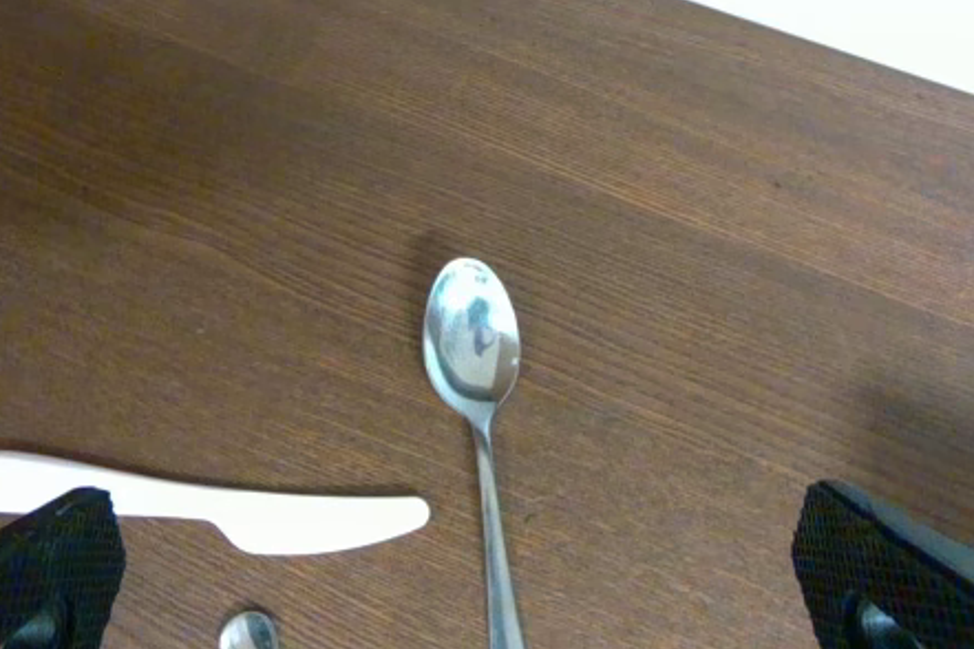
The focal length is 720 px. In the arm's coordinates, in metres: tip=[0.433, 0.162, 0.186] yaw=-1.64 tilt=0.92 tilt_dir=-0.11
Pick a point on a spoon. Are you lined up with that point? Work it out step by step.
Spoon: at (469, 325)
Going straight down, the gripper lands at: (430, 593)
Gap right in the picture: about 0.012 m
Gap up in the picture: about 0.100 m
Picture right, in the arm's axes = (cos(yaw), sin(yaw)) = (cos(-1.64), sin(-1.64)) = (-0.069, -0.998)
Picture up, in the arm's axes = (-sin(yaw), cos(yaw)) = (0.998, -0.069)
Move = gap right * picture right + gap up * picture up = 0.012 * (-0.069, -0.998) + 0.100 * (0.998, -0.069) = (0.099, -0.019) m
Target = tip + move = (0.433, 0.162) + (0.099, -0.019) = (0.532, 0.143) m
Length of the move = sqrt(0.099^2 + (-0.019)^2) = 0.101 m
Lined up (within 0.02 m)? 0.101 >= 0.02, so no
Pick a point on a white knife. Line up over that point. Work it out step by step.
White knife: at (277, 524)
Going straight down, the gripper lands at: (430, 593)
Gap right in the picture: about -0.060 m
Gap up in the picture: about 0.023 m
Picture right, in the arm's axes = (cos(yaw), sin(yaw)) = (cos(-1.64), sin(-1.64)) = (-0.069, -0.998)
Picture up, in the arm's axes = (-sin(yaw), cos(yaw)) = (0.998, -0.069)
Move = gap right * picture right + gap up * picture up = -0.060 * (-0.069, -0.998) + 0.023 * (0.998, -0.069) = (0.027, 0.058) m
Target = tip + move = (0.433, 0.162) + (0.027, 0.058) = (0.460, 0.220) m
Length of the move = sqrt(0.027^2 + 0.058^2) = 0.064 m
Lined up to begin with (within 0.02 m)? 0.064 >= 0.02, so no
